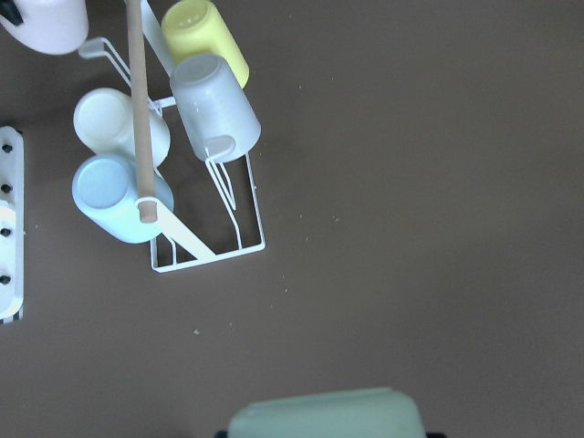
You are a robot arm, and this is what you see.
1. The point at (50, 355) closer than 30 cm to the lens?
no
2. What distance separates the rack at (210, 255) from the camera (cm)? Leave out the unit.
47.3
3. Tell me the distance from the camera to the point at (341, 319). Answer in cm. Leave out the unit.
45.2
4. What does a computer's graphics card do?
It processes and produces the images shown on the screen.
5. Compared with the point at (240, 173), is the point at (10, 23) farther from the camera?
no
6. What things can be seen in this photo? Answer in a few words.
Cups, a rack, a white strip, a dark surface
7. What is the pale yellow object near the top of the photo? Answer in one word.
Cup
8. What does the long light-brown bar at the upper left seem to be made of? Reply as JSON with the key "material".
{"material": "wood"}
